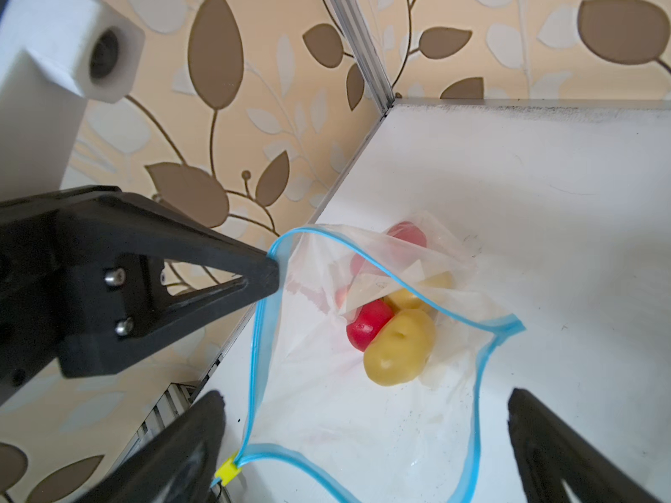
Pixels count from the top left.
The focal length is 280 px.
more distant: point column 611, row 183 or point column 417, row 24 = point column 417, row 24
point column 91, row 254 z distance from camera (centimetres) = 11.7
depth at point column 557, row 157 (centimetres) = 37.1
measured distance point column 91, row 254 to point column 479, row 104 (centimetres) = 59.6
depth reading for point column 346, row 121 (centimetres) = 65.4
